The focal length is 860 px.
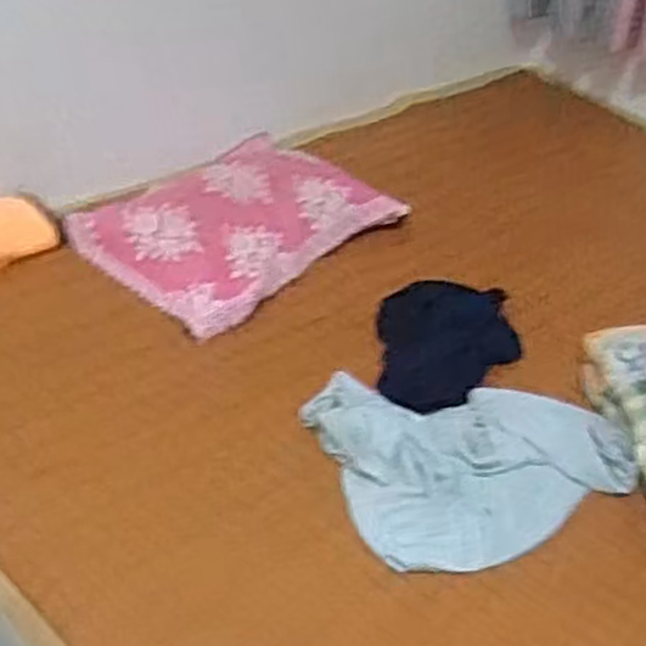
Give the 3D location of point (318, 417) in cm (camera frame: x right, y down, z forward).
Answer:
(-0.6, 13.8, 123.0)

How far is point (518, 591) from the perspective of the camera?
100.3 cm

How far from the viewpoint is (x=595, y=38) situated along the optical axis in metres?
2.31

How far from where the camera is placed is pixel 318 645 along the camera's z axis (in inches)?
36.90

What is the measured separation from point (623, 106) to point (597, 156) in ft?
0.67

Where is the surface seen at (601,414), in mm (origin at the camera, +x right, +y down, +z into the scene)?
(421, 137, 1270)

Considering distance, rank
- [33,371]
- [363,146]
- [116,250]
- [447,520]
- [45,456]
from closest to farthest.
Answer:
[447,520], [45,456], [33,371], [116,250], [363,146]

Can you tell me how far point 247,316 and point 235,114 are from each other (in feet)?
3.10

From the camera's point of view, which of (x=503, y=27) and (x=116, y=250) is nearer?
(x=116, y=250)

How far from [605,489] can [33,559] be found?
2.475 ft

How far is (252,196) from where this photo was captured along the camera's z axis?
1683mm

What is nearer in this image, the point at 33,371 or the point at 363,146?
the point at 33,371

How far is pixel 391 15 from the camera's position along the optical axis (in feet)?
7.91

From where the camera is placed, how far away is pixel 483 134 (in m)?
2.25

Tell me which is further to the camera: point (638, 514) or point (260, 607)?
point (638, 514)

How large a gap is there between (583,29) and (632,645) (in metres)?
1.81

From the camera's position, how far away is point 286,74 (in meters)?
2.36

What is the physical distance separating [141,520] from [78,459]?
0.16 m

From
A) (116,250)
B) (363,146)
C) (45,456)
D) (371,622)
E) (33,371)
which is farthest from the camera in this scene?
(363,146)

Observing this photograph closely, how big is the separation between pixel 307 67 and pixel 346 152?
25.1cm

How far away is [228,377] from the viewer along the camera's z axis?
1.38 meters

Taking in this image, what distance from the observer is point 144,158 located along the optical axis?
7.153 ft

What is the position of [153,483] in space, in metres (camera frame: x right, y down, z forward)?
(-0.230, 0.223, 1.186)
